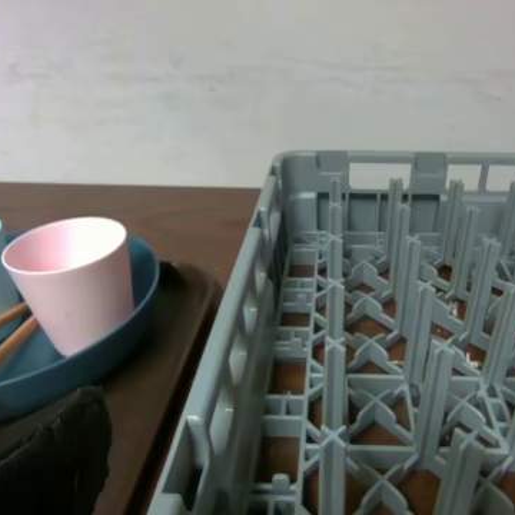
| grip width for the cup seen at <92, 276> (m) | 0.072 |
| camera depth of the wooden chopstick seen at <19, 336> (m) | 0.303 |
